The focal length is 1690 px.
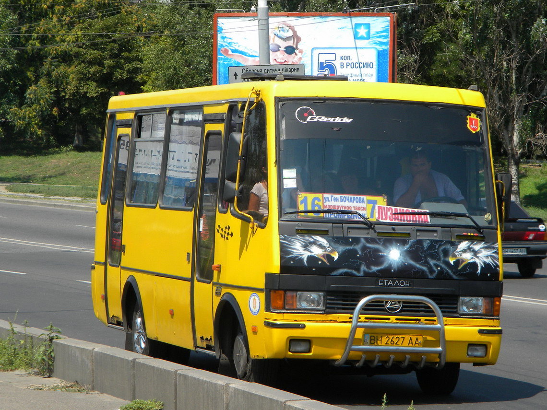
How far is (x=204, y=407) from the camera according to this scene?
1096cm

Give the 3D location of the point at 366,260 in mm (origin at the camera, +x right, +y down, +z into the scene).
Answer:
(686, 407, 12516)

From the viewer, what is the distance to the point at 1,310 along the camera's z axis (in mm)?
24484

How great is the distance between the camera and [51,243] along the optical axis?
43969mm

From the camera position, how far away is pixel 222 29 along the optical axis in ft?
188

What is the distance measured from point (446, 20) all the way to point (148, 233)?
5899 centimetres

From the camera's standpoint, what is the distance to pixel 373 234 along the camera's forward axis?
41.5ft

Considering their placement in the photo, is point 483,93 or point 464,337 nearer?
point 464,337

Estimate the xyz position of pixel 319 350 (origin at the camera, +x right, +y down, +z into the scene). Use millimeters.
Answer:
(334, 1064, 12359)

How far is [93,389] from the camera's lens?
1348 cm

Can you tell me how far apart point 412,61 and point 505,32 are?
8701 mm

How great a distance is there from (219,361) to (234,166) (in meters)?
2.08

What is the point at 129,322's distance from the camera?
17828mm

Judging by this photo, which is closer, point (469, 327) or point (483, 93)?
point (469, 327)

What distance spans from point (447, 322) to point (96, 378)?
9.25 feet

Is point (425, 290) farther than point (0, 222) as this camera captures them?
No

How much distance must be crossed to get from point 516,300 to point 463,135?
13.8 metres

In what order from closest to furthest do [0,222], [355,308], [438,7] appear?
[355,308]
[0,222]
[438,7]

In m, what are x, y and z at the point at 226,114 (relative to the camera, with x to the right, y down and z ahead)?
(-0.40, -0.77, 14.34)

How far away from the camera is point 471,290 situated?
12914 millimetres

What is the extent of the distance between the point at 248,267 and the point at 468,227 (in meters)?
1.74

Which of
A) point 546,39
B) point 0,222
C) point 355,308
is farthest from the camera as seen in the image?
point 546,39

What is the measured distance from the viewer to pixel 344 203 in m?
12.8
